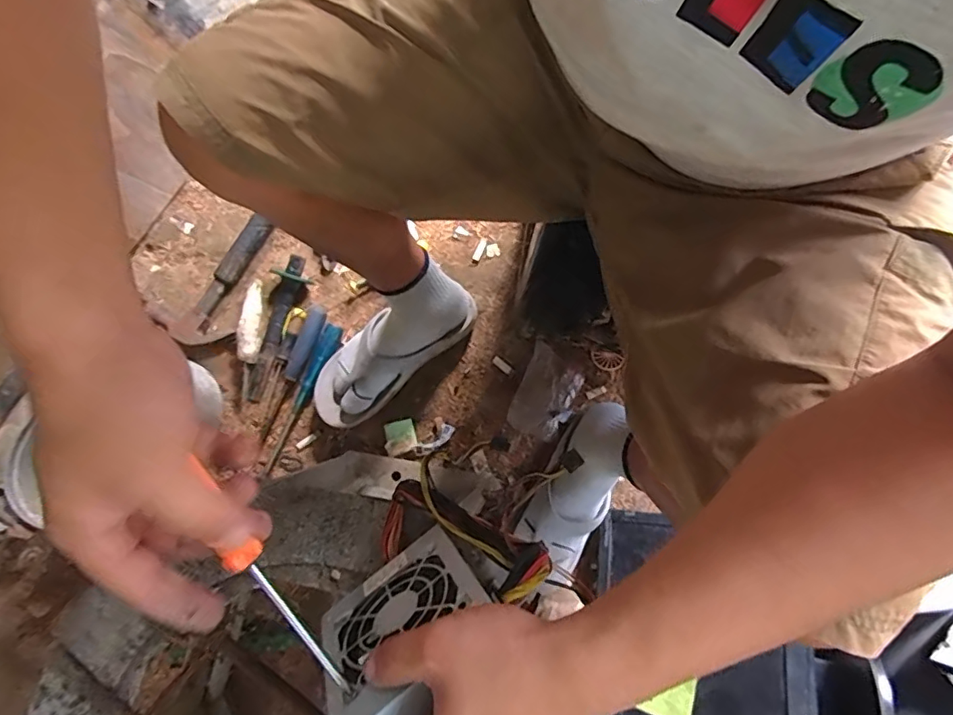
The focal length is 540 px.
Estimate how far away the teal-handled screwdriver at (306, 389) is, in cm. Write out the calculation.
Edges: (343, 329), (263, 474)
Physical span across the view ≈ 24.6 cm
Apparent span = √((343 - 263)² + (474 - 329)²) = 166 px
Depth = focal length × physical span / apparent span = 540 × 24.6 / 166 = 80.0 cm
